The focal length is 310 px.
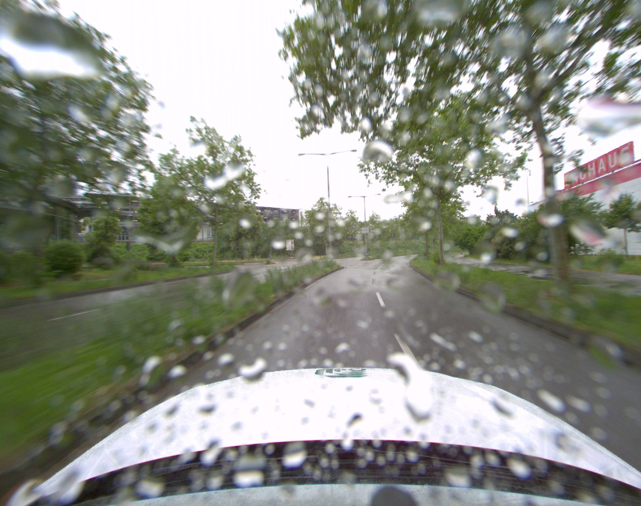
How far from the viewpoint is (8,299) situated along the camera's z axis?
10.00 meters

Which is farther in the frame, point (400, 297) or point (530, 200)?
point (530, 200)

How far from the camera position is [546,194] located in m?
8.55

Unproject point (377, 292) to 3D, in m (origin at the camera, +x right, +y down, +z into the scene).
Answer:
(2.17, 1.46, 11.60)

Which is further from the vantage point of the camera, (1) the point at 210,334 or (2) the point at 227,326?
(2) the point at 227,326

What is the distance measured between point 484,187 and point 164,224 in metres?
29.5

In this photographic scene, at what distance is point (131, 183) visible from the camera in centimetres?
1599

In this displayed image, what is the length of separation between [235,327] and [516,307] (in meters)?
6.47

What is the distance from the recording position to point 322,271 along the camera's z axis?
19.9m

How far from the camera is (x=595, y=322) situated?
542 cm

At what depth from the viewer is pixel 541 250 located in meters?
20.5

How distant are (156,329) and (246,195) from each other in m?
23.9

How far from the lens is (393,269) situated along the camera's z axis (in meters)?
26.4

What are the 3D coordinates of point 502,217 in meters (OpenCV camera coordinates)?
(38.80, -7.46, 64.69)

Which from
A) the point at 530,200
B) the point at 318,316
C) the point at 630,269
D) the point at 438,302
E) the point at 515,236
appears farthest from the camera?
the point at 530,200

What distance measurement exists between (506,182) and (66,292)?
82.5 feet

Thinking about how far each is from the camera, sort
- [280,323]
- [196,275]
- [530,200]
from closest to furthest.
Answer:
[280,323], [196,275], [530,200]

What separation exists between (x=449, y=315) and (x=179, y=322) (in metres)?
5.84

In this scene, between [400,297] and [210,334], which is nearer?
[210,334]

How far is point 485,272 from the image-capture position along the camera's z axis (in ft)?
50.3

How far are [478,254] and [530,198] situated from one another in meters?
23.1

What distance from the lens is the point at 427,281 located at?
15.6 m

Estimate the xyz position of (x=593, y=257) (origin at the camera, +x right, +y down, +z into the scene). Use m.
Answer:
(15.44, 0.27, 16.87)
